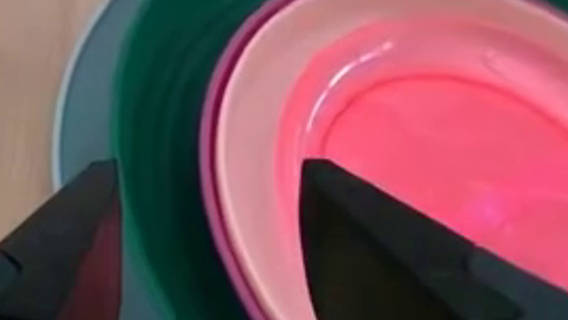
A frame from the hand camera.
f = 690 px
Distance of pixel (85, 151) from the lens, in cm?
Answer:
23.0
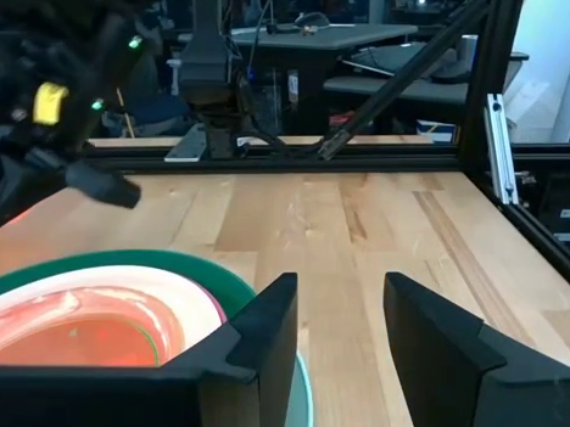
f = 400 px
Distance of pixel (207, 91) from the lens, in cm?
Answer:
50.0
